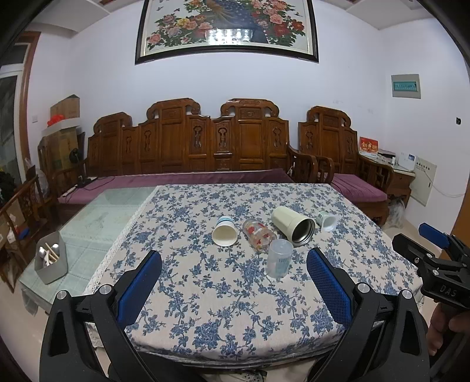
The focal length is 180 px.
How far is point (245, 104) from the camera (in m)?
1.439
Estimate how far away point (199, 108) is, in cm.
144.6
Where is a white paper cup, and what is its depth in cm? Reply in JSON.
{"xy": [224, 234], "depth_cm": 50.0}
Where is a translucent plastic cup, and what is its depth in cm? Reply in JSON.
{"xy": [281, 249], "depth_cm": 37.7}
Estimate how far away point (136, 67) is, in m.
1.233
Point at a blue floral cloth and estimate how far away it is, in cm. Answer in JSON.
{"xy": [214, 309], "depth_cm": 32.0}
